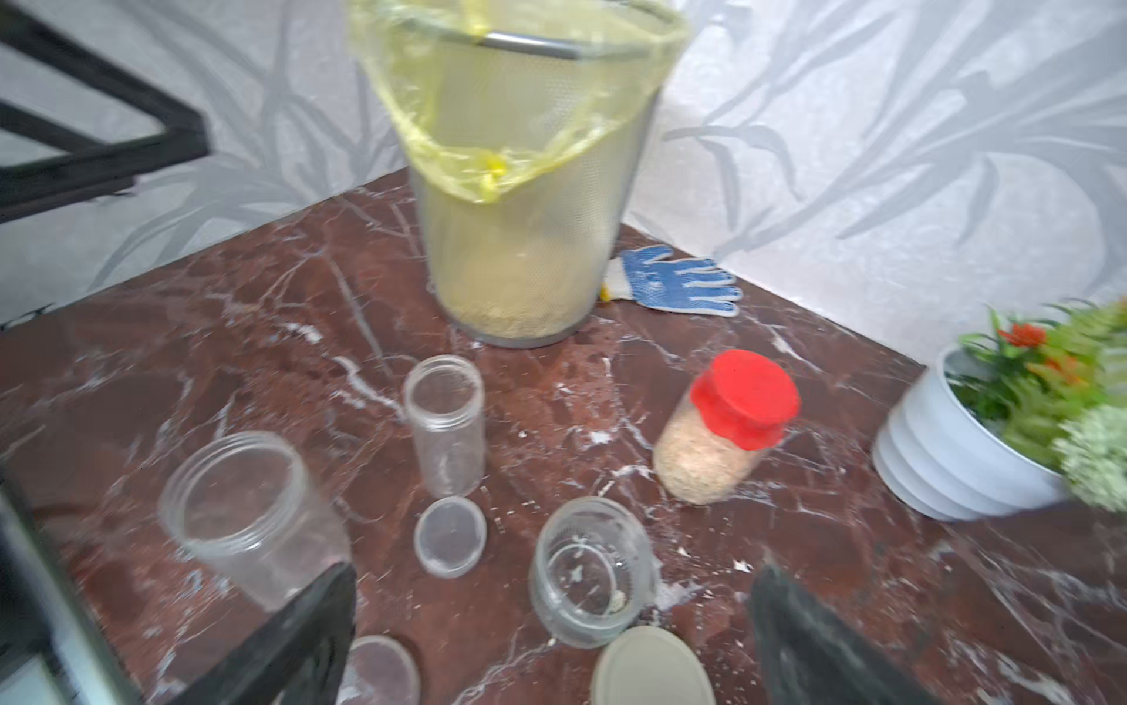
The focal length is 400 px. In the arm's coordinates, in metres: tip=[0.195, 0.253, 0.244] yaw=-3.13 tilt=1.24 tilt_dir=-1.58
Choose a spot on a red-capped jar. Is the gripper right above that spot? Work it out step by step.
Red-capped jar: pixel (737, 407)
Spot straight below the gripper: (527, 703)
Offset right in the image ≈ 0.137 m
Offset up in the image ≈ 0.140 m
Image right, in the arm's axes = (cos(yaw), sin(yaw)) = (cos(-3.13), sin(-3.13)) = (-1.000, -0.012)
Image up, in the arm's axes = (-sin(yaw), cos(yaw)) = (0.012, -1.000)
Move = offset right × image right + offset up × image up = 0.137 × (-1.000, -0.012) + 0.140 × (0.012, -1.000) = (-0.135, -0.142) m
New position = tip + move = (0.195, 0.253) + (-0.135, -0.142) = (0.060, 0.111) m
Distance to move = √((-0.135)² + (-0.142)²) = 0.196 m
Lined up (within 0.02 m)? 0.196 ≥ 0.02, so no
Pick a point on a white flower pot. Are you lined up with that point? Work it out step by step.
White flower pot: pixel (945, 463)
Spot straight below the gripper: (527, 703)
Offset right in the image ≈ 0.350 m
Offset up in the image ≈ 0.147 m
Image right, in the arm's axes = (cos(yaw), sin(yaw)) = (cos(-3.13), sin(-3.13)) = (-1.000, -0.012)
Image up, in the arm's axes = (-sin(yaw), cos(yaw)) = (0.012, -1.000)
Move = offset right × image right + offset up × image up = 0.350 × (-1.000, -0.012) + 0.147 × (0.012, -1.000) = (-0.348, -0.151) m
New position = tip + move = (0.195, 0.253) + (-0.348, -0.151) = (-0.153, 0.102) m
Distance to move = √((-0.348)² + (-0.151)²) = 0.379 m
Lined up (within 0.02 m)? 0.379 ≥ 0.02, so no
